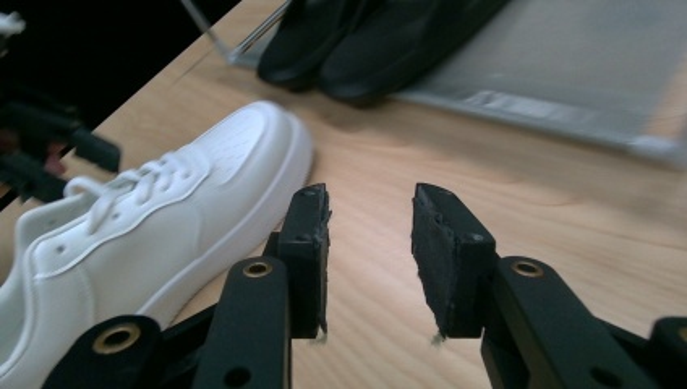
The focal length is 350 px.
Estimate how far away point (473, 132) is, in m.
0.255
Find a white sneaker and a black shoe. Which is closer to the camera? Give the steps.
White sneaker: at (125, 247), depth ≈ 20.9 cm
Black shoe: at (415, 29), depth ≈ 28.3 cm
Depths: 20.9 < 28.3
Closer to the camera: white sneaker
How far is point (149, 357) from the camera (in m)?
0.052
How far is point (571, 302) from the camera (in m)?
0.060
